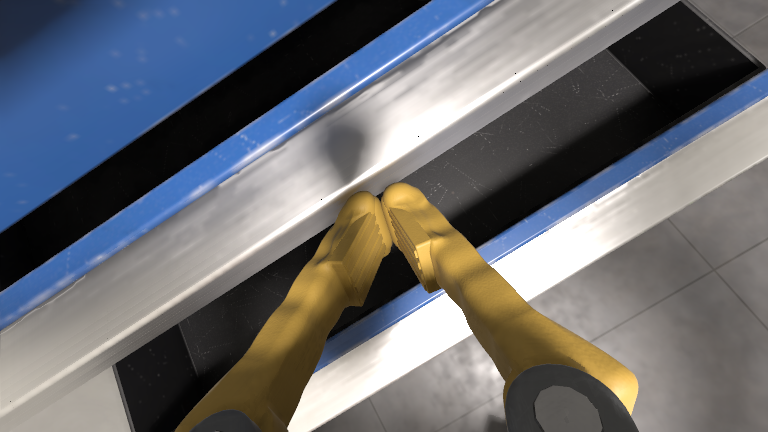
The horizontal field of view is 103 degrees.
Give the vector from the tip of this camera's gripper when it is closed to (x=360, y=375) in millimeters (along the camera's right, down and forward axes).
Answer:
(-18, 118, 91)

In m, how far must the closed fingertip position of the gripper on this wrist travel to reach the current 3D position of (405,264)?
0.218

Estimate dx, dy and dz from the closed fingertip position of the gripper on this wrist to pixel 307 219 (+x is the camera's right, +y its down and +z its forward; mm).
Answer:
(-31, 2, -14)

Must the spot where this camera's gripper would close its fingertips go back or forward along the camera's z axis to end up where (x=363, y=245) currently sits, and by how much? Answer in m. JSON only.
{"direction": "back", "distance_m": 0.023}

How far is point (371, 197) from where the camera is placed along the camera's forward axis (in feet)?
0.399

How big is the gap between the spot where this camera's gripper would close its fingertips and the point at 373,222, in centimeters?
1.7

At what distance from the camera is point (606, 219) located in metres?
0.216

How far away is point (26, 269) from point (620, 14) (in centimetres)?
45.1

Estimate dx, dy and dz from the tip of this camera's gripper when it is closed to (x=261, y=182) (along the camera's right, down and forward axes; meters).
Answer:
(-0.051, -0.013, -0.009)

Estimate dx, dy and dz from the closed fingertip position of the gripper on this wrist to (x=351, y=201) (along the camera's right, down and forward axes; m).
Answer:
(-0.014, -0.005, -0.015)

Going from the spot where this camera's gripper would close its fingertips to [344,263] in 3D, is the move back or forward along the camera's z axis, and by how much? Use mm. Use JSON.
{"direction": "back", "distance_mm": 37}

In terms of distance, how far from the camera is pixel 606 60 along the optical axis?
34.6 cm

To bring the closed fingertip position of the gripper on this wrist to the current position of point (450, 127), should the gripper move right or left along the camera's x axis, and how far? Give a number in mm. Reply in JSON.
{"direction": "right", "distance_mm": 24}

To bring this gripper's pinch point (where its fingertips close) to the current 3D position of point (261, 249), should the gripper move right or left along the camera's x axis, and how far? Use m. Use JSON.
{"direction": "left", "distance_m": 0.050}

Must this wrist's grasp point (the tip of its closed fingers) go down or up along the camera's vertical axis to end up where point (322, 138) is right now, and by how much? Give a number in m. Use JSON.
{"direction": "up", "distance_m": 0.030}

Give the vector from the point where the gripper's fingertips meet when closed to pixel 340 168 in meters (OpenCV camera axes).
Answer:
(-0.018, -0.018, -0.015)

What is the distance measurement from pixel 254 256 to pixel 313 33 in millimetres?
229

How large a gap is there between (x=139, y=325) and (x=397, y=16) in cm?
27.3

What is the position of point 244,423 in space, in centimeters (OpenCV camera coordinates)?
(-2.8, 4.1, 6.1)

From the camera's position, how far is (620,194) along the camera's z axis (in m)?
0.217
